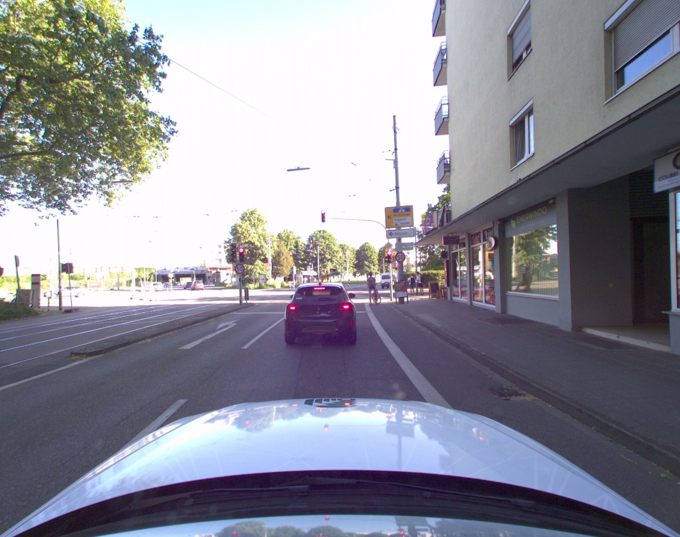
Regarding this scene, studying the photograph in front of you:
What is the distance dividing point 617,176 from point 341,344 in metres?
6.52

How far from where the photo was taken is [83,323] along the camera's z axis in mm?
11564

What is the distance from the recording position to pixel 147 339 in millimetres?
7835

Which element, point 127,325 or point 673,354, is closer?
point 673,354

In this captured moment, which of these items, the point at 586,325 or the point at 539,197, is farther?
the point at 539,197

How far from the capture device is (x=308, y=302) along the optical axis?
7.02 m

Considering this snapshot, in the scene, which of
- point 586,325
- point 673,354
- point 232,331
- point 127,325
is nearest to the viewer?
point 673,354

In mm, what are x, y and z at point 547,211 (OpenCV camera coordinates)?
(5257, -1418, 8335)

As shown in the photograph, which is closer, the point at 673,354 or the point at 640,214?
the point at 673,354

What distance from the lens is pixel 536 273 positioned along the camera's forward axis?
33.0 ft

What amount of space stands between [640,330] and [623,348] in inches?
51.7

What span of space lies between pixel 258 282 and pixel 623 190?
59.0 m

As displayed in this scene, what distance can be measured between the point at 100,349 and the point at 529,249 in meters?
12.0

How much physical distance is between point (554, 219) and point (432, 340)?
4232mm

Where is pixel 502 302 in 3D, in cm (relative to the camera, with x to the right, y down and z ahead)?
(543, 116, 1079)

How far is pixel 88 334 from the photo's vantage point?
9013 mm

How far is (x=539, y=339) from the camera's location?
656 cm

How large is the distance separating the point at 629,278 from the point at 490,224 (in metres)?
5.01

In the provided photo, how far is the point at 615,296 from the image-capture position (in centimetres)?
724

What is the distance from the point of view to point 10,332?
9674 millimetres

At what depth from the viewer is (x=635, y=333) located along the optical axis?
20.4ft

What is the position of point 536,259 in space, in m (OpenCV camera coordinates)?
(6.04, -0.24, 10.03)

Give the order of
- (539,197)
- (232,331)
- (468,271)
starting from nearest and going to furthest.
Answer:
1. (539,197)
2. (232,331)
3. (468,271)
